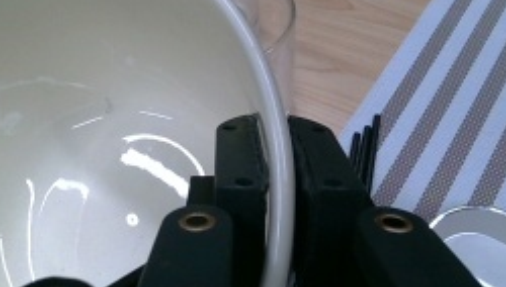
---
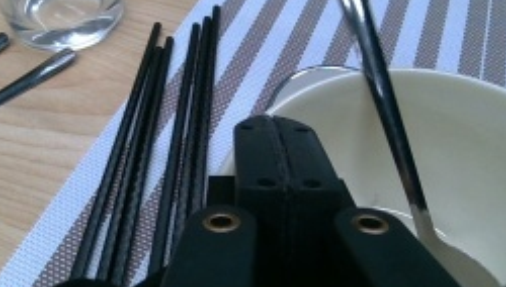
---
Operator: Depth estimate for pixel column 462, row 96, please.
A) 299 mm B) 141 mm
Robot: B)
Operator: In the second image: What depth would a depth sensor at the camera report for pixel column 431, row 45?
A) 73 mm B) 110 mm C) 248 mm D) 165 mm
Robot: C)
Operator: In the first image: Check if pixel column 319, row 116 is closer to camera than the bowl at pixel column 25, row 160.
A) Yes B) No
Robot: B)
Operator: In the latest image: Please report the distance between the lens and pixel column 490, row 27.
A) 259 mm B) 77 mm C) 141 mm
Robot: A)
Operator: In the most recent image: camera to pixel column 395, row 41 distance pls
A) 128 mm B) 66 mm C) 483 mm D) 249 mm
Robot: D)
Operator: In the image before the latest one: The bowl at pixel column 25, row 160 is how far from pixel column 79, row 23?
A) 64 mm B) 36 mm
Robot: A)
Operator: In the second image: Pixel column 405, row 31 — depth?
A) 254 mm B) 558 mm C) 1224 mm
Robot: A)
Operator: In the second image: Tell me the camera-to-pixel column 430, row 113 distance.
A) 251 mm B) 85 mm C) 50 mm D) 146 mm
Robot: D)
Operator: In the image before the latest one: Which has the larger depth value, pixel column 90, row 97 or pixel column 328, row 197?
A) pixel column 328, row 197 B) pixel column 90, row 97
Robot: B)
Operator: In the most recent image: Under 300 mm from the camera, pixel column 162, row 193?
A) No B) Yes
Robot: B)
